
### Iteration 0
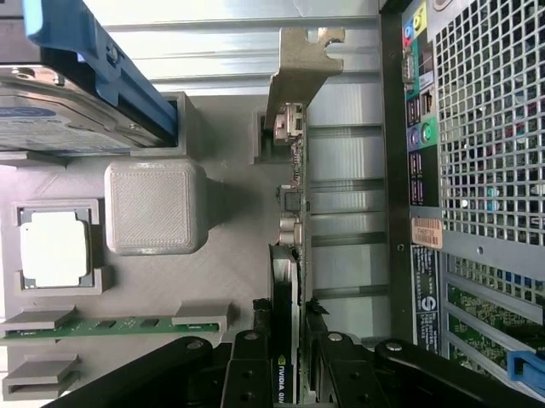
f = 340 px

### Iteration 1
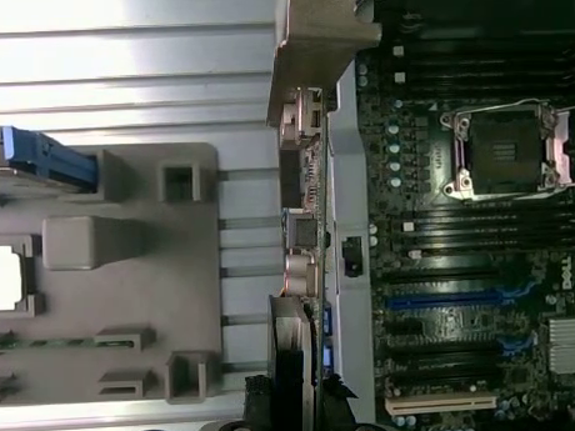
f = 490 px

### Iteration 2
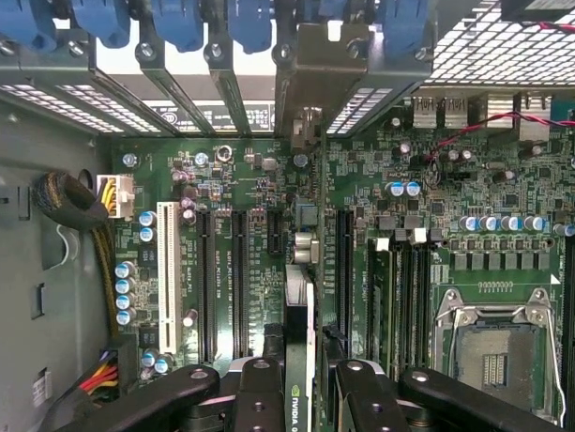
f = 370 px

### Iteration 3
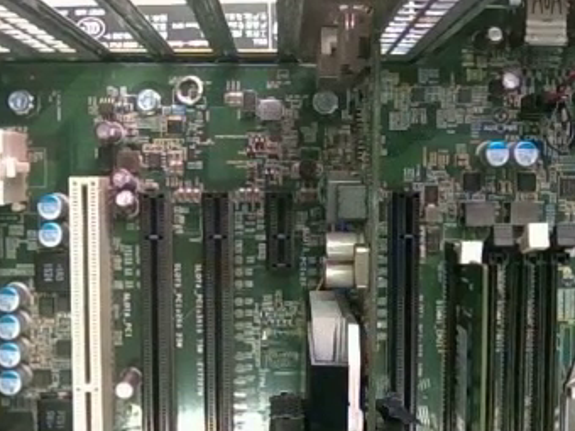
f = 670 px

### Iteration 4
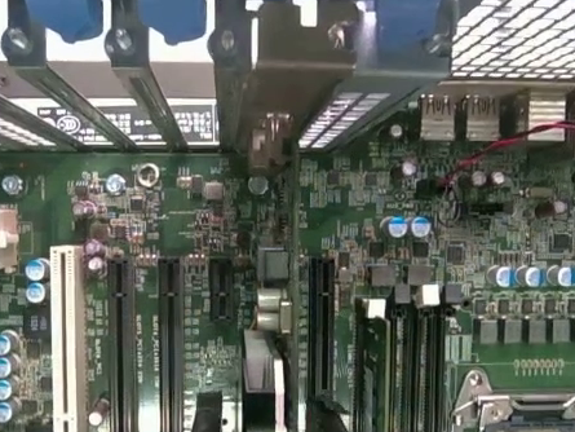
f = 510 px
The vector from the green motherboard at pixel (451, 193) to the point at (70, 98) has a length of 154 mm.
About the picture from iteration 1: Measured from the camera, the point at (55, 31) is 402 mm away.
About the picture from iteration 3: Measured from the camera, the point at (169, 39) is 195 mm away.
